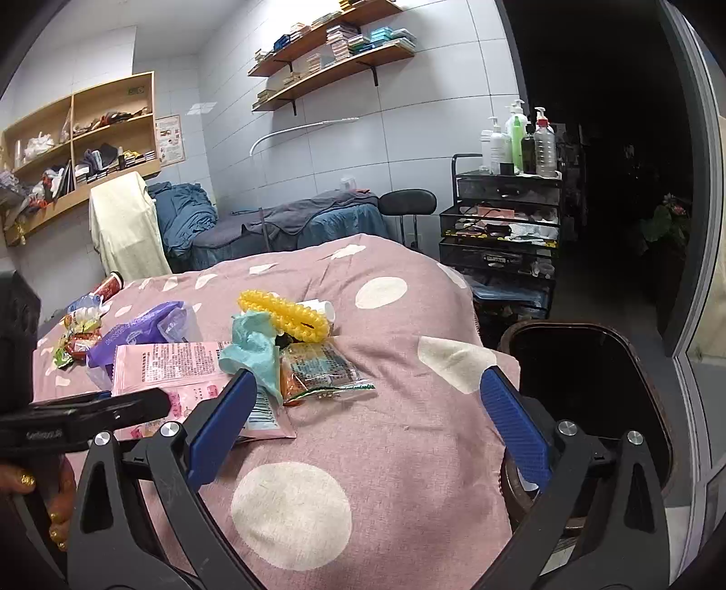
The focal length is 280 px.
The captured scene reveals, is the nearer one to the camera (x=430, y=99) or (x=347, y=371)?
(x=347, y=371)

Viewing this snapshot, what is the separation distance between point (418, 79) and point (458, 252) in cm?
100.3

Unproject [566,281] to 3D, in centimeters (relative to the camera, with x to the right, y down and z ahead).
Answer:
(154.4, -9.2, 178.3)

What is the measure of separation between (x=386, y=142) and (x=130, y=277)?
1.69 meters

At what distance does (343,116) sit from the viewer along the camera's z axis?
140.9cm

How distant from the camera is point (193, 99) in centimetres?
216.1

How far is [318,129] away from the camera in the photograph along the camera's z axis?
1552mm

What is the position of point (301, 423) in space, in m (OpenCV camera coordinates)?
(-0.047, 0.090, 0.175)

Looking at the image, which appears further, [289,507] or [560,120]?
[560,120]

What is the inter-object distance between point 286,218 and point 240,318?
3.120 feet

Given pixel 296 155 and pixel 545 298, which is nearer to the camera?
pixel 545 298

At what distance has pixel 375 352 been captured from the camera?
0.23 metres

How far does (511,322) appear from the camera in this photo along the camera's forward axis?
2.298 ft

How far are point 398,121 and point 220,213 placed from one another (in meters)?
2.37

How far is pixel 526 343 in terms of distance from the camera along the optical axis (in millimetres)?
352

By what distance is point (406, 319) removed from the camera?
0.964 ft

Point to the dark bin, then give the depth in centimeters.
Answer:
[590, 363], 32.0 centimeters

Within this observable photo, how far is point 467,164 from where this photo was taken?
116.5 cm
